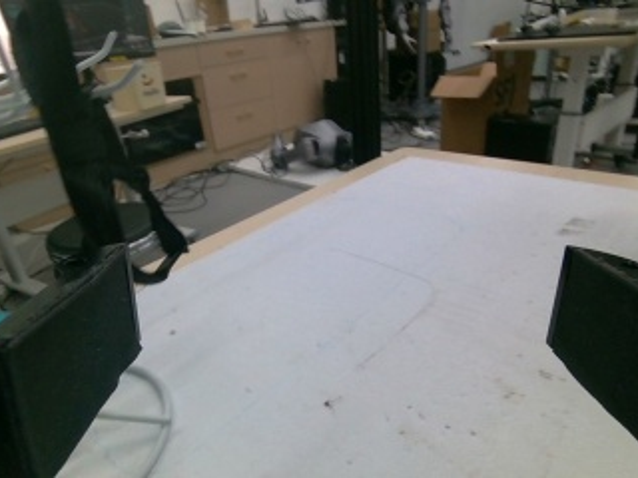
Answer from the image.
The z-distance from the camera to point (413, 427) is 26.6 cm.
Of point (264, 305) and point (565, 391), the one in front from the camera's view is point (565, 391).
A string stretched from point (565, 391) to point (413, 427) would measure 10.2 cm.
For point (373, 82) versus point (84, 447), the deeper object is point (373, 82).
A string stretched from point (373, 82) to point (84, 447) would measure 147.6 cm.
